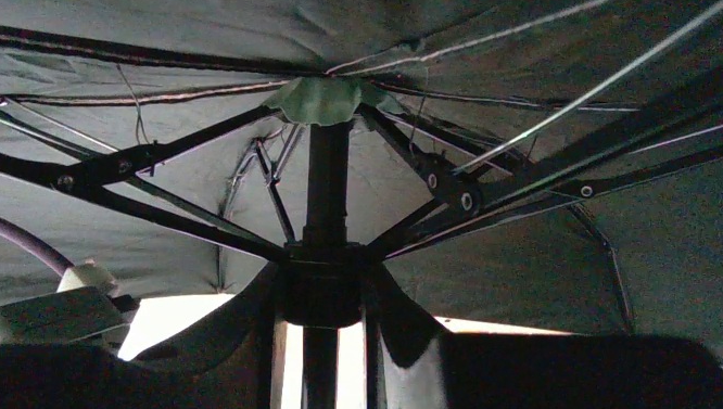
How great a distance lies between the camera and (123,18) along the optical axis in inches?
4.20

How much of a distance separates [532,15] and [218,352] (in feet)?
0.319

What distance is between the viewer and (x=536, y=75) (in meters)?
0.138

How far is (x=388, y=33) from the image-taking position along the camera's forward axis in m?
0.115

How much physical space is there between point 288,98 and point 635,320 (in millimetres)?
348

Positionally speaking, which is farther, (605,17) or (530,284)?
(530,284)

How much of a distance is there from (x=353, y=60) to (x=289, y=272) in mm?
61

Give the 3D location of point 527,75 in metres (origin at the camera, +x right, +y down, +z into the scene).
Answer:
(0.048, -0.037, 0.137)

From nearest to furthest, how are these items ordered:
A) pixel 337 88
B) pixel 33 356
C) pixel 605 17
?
1. pixel 33 356
2. pixel 605 17
3. pixel 337 88

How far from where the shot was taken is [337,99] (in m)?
0.134

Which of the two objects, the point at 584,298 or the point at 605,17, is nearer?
the point at 605,17

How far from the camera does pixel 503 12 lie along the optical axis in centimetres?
10.7

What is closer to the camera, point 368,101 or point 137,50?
point 137,50

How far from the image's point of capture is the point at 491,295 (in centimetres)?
36.3

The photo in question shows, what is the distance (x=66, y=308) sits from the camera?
16.0 cm

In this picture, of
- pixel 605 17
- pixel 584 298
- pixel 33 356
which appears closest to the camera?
pixel 33 356

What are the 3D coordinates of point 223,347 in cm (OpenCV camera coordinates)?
(-2.2, 2.2, 7.3)

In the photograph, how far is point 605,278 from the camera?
1.164ft

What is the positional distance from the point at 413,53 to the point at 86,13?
78mm

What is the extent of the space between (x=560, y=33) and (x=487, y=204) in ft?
0.150

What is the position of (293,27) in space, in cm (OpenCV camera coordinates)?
(-1.6, -4.3, 11.3)

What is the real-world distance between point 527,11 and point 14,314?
17.6cm

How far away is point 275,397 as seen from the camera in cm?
10.2
